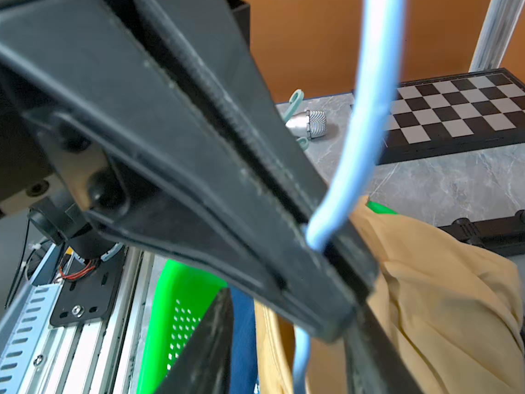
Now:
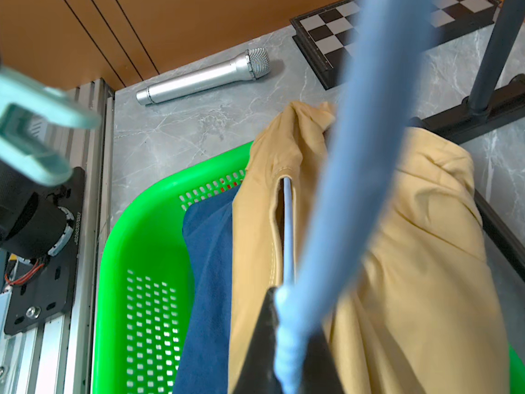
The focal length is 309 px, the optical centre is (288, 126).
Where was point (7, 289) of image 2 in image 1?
[58, 281]
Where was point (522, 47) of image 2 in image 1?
out of view
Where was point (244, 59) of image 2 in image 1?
[304, 118]
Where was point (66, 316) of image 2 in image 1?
[104, 323]
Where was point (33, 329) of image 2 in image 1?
[73, 327]
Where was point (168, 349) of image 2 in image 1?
hidden
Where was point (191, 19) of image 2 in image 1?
[262, 70]
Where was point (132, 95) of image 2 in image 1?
hidden
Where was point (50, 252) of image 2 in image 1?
[102, 257]
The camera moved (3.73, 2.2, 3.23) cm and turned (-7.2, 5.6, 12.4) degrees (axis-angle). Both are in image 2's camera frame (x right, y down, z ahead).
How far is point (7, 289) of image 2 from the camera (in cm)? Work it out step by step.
Match in image 1: (58, 281)
Lens distortion: small, but non-square pixels can throw off triangulation
Depth by eye ≈ 37.2 cm
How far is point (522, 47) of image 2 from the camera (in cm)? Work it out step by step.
Match in image 1: out of view, so can't triangulate
Depth by eye ≈ 48.4 cm
